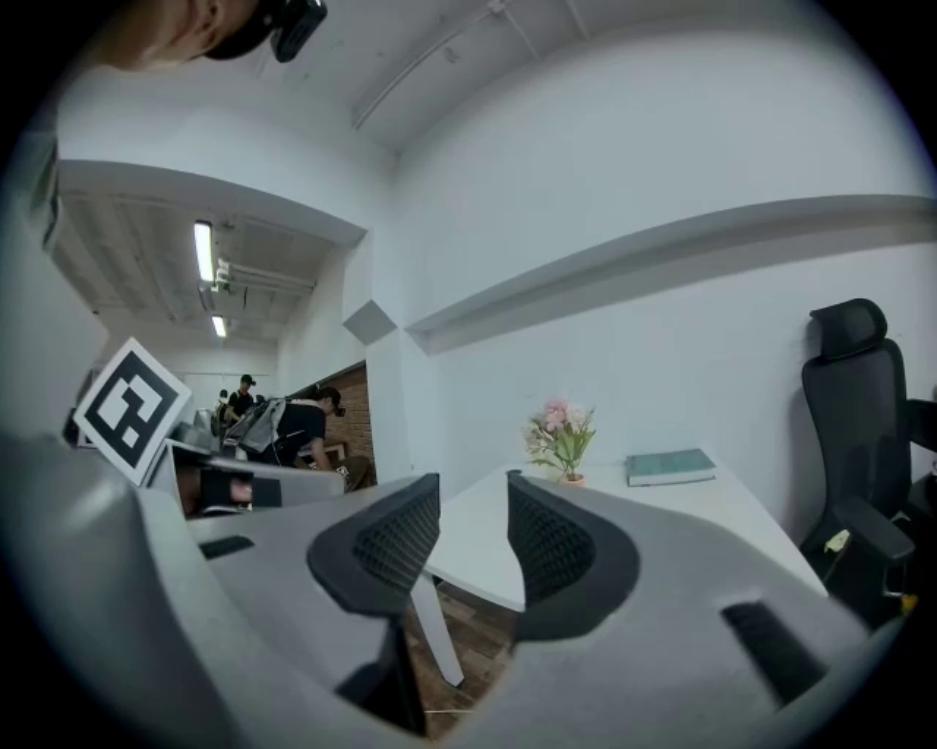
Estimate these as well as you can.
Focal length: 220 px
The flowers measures 5.4 inches across.
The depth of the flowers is 16.5 inches.
